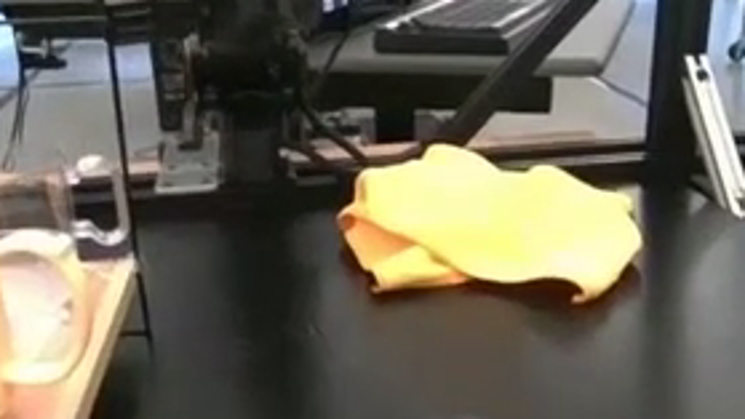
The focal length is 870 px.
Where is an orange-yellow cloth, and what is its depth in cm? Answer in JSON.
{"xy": [452, 222], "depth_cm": 55.4}
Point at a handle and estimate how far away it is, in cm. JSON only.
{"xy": [44, 246], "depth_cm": 29.8}
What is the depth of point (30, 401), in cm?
34.8
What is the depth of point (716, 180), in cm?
66.9
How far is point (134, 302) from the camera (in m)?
0.530
